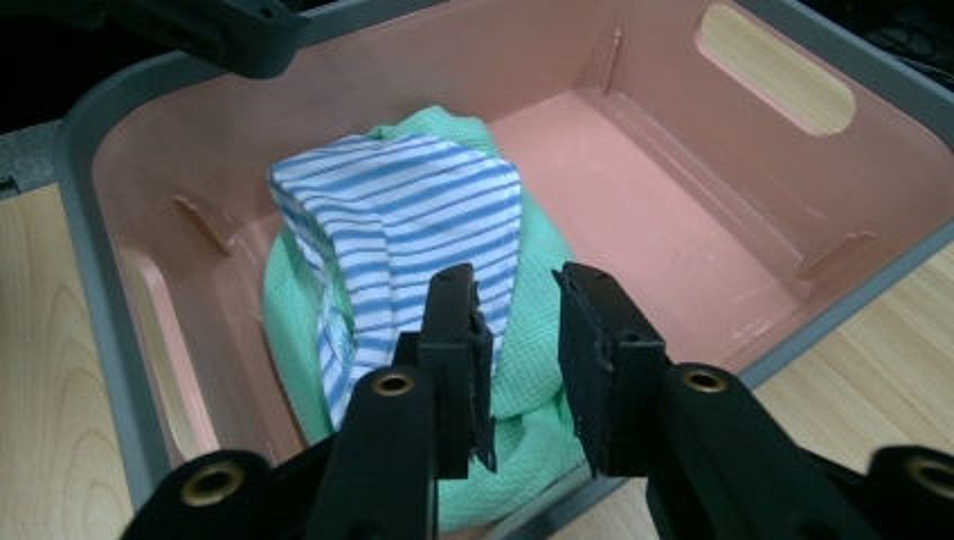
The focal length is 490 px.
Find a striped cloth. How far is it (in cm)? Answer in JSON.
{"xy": [399, 208], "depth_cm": 21.5}
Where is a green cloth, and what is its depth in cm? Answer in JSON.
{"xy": [538, 444], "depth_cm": 16.2}
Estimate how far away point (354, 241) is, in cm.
19.2
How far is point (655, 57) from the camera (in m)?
0.262
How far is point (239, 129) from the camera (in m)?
0.205
